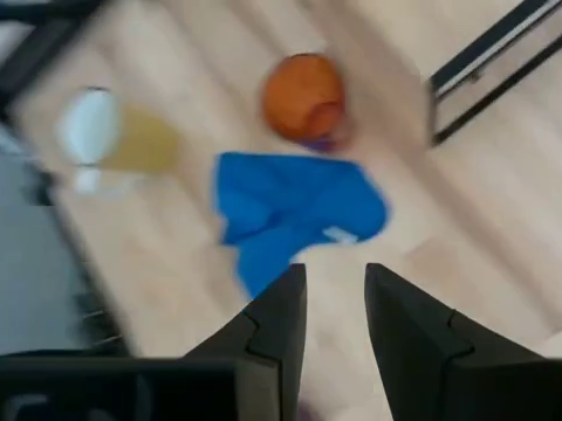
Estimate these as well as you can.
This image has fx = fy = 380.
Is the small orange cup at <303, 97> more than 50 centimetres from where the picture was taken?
nope
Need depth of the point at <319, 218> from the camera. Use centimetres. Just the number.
45.7
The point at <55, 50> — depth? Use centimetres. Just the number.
63.5
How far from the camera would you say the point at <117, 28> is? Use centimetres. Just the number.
60.0
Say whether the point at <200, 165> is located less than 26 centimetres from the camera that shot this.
nope
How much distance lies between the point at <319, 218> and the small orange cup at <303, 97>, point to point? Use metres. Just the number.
0.154
